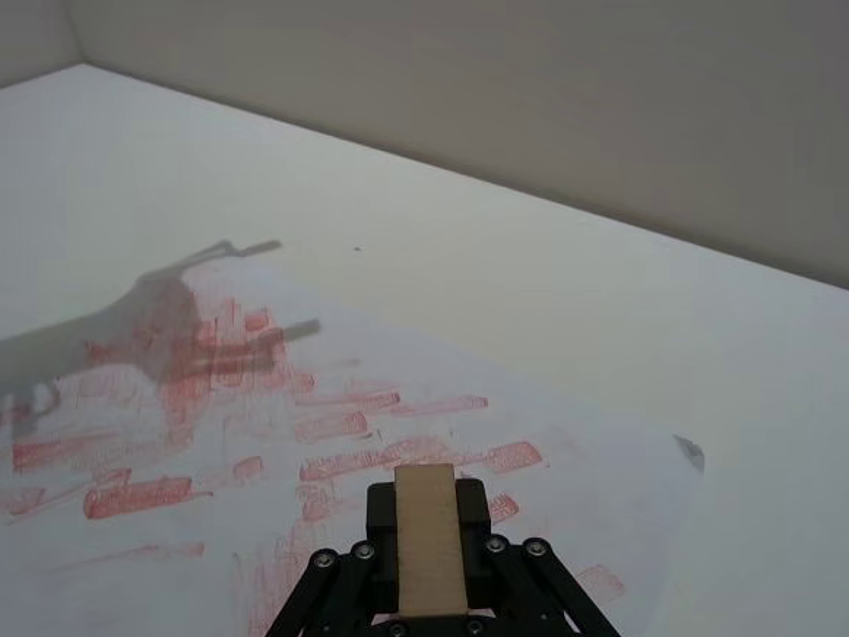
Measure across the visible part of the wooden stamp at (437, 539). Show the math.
Actual span: about 1.6 cm
Edge pixels: (398, 542), (461, 538)
Apparent span = sqrt((461 - 398)^2 + (542 - 538)^2) = 63 px
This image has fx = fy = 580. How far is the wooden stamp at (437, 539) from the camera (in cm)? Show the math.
Distance = focal length * actual span / apparent span = 580 * 1.6 / 63 = 14.7 cm
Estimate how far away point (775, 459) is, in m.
0.223
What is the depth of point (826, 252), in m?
0.293
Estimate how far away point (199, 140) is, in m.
0.457
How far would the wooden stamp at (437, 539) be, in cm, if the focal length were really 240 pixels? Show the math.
Distance = focal length * actual span / apparent span = 240 * 1.6 / 63 = 6.1 cm
